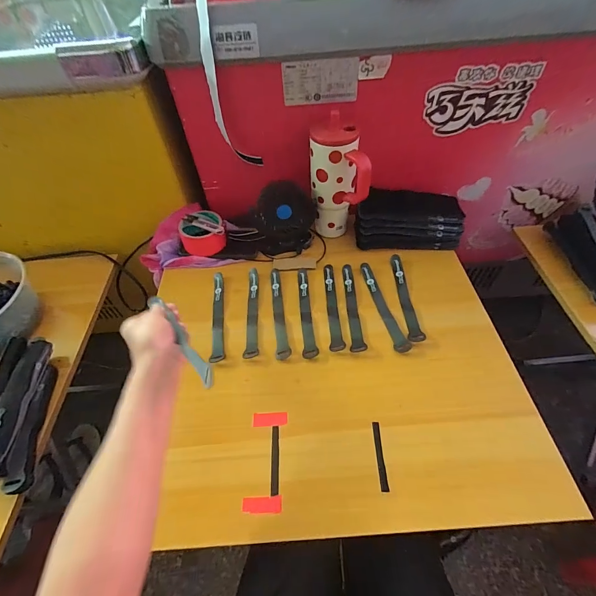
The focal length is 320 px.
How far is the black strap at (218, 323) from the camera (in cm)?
57.9
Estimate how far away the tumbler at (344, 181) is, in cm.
61.7
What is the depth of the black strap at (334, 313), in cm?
58.2
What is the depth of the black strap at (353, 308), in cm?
57.7
